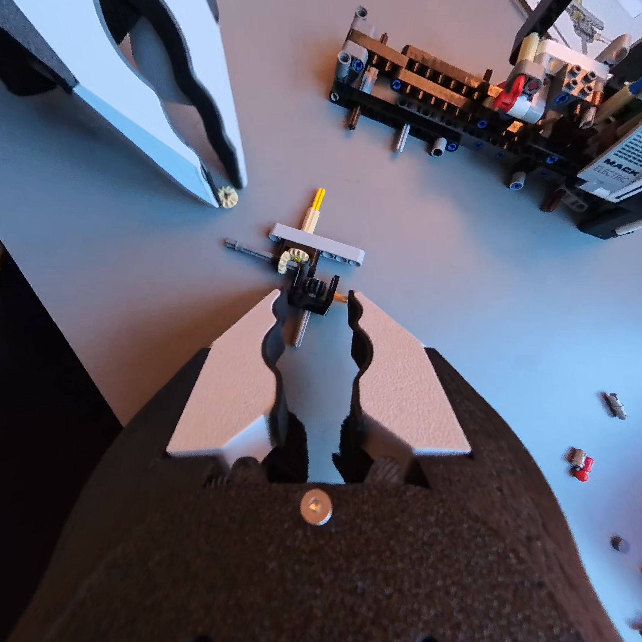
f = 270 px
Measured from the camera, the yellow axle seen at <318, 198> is 15.8 cm away.
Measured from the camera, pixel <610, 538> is 16.2 cm away.
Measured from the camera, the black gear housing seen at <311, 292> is 14.7 cm away.
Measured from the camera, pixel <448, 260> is 16.9 cm away.
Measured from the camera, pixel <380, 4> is 18.1 cm away.
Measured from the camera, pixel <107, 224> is 14.8 cm away.
